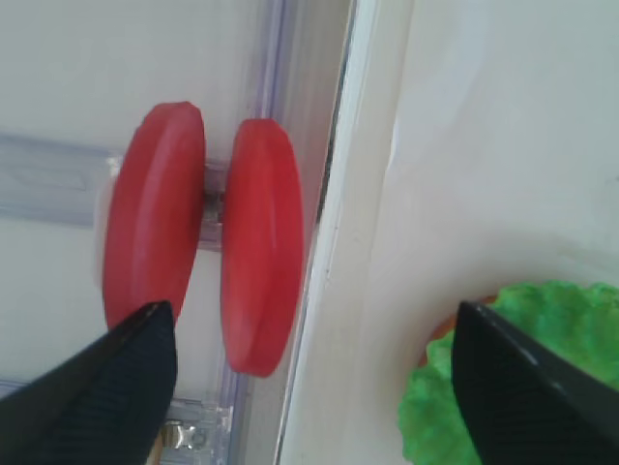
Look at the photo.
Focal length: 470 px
How far away from the viewer does the spot at 577,403 sit?
Answer:
Approximately 7.3 centimetres.
how far away is the spot at 581,223 from the camera in this shot
Answer:
The depth is 20.5 centimetres.
Work out how far the spot at 239,31 is from the camera's viewpoint.
Answer:
The depth is 18.2 centimetres.
